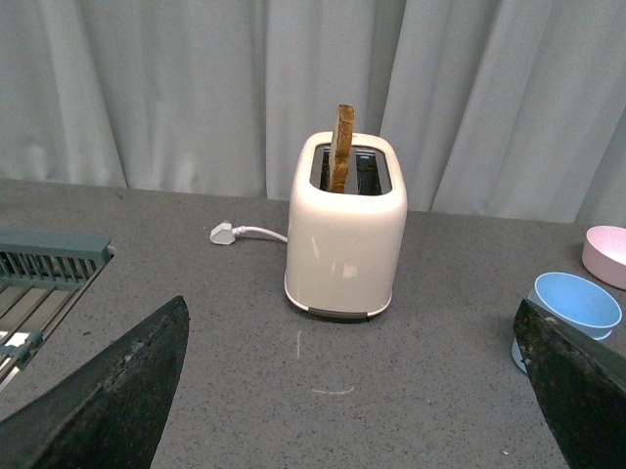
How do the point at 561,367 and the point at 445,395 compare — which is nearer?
the point at 561,367

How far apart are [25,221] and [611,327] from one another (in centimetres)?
81.5

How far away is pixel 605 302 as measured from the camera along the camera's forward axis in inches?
16.10

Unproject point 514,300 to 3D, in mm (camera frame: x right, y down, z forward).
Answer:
(276, 83, 531)

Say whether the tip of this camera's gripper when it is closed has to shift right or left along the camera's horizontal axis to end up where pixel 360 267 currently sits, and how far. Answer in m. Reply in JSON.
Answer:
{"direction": "right", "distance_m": 0.042}

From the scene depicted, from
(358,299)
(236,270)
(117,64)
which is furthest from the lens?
(117,64)

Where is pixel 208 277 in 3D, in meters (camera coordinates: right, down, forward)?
(-0.143, 0.051, 0.537)

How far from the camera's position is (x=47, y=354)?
418 millimetres

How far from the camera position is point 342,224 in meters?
0.40

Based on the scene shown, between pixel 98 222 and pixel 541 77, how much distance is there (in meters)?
0.73

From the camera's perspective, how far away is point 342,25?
0.56m

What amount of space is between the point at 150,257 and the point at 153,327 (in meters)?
0.53

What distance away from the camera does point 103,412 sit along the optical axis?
0.214ft

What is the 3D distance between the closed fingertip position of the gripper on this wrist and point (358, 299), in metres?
0.36

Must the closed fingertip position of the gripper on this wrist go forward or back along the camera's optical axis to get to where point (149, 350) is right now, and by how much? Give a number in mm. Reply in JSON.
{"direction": "back", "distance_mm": 24}

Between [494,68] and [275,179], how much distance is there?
1.271ft

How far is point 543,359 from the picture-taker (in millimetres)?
87

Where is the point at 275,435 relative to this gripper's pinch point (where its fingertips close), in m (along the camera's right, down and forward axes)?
(-0.045, 0.161, 0.255)

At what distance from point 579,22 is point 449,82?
18.2cm

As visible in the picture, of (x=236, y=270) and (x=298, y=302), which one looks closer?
(x=298, y=302)

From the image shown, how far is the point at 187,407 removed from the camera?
0.37 metres

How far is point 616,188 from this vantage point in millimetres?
682

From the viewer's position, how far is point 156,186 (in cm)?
74.2

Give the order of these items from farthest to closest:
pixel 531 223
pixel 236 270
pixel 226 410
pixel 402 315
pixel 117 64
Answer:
pixel 531 223, pixel 117 64, pixel 236 270, pixel 402 315, pixel 226 410

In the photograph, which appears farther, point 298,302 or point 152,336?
point 298,302

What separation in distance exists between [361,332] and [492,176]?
388 millimetres

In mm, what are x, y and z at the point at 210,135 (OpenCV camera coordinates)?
(-176, -182, 675)
